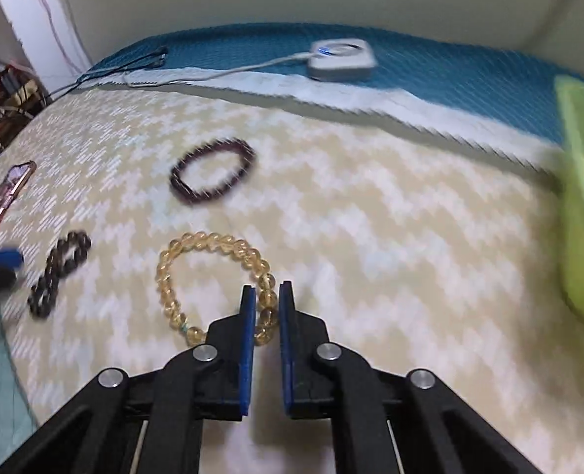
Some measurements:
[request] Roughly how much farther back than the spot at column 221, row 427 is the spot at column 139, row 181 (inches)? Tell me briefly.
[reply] Depth-wise, the spot at column 139, row 181 exceeds the spot at column 221, row 427 by 3.9 inches.
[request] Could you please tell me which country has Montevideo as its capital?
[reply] Montevideo is the capital of Uruguay.
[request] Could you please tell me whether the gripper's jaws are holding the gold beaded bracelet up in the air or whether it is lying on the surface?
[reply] The gold beaded bracelet is lying on the surface.
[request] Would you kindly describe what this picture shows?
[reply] A black two-fingered gripper is poised over a patterned beige cloth with beaded bracelets on it, with a small white device and its cable near the back and a green object at the right edge.
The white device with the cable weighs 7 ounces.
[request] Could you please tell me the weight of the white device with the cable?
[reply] 7 ounces.
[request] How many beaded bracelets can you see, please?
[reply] There are three beaded bracelets.
